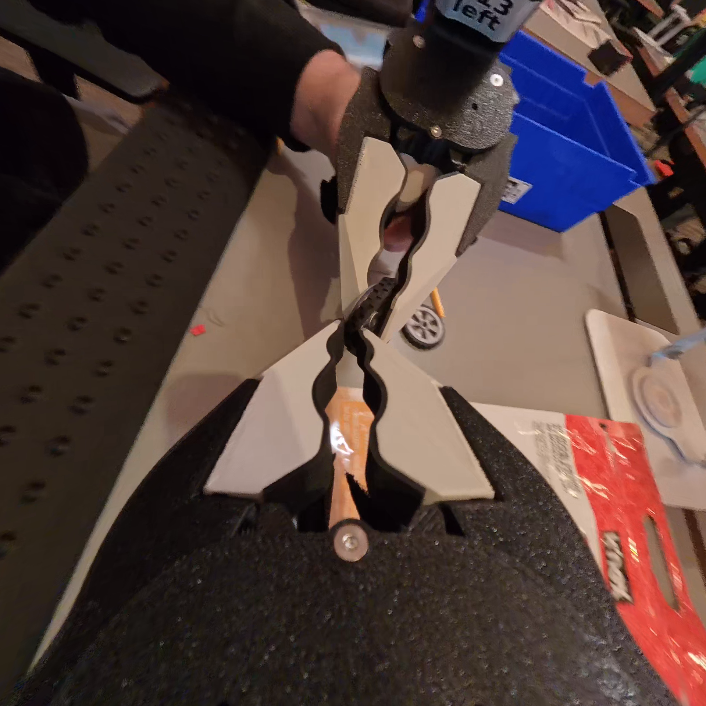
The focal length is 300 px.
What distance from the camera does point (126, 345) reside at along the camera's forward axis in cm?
18.0

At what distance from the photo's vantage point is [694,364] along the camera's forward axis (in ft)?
1.397

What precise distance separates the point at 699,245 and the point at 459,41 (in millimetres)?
2357

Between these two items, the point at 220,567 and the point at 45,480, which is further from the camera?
the point at 45,480

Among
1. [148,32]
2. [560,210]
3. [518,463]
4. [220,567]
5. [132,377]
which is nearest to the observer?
[220,567]

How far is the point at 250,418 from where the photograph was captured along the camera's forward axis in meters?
0.081

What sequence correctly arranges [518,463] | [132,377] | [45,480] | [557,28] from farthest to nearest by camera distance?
[557,28] → [132,377] → [45,480] → [518,463]

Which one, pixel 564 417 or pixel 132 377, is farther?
pixel 564 417

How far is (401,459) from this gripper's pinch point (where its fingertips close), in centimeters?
9.2

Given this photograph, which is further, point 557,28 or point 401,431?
point 557,28

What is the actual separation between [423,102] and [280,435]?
0.560ft

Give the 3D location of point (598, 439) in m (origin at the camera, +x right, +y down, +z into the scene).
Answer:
(0.250, 0.088, 0.301)

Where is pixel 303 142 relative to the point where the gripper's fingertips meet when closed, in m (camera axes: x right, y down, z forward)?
(-0.044, -0.172, 0.110)

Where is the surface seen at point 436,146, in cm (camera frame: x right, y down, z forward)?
(4.3, -10.7, 15.4)

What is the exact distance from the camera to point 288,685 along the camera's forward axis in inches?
1.47

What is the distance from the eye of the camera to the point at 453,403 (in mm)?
87

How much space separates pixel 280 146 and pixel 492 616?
0.386 m

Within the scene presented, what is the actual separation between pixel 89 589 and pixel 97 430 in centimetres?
15.0

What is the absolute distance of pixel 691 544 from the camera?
0.298 metres

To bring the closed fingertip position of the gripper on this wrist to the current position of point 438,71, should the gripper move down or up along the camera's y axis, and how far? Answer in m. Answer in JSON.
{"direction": "up", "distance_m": 0.126}

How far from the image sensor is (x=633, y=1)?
276.0 cm

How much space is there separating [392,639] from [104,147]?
52.6 cm

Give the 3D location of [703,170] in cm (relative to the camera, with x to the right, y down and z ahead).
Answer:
(185.1, -96.5, 156.2)

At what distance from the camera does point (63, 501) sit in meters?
0.148

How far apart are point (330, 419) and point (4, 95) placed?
0.458 meters

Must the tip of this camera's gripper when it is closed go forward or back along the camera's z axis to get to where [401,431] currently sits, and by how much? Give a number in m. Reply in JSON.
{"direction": "back", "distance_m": 0.075}

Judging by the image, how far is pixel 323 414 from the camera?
8.2 cm
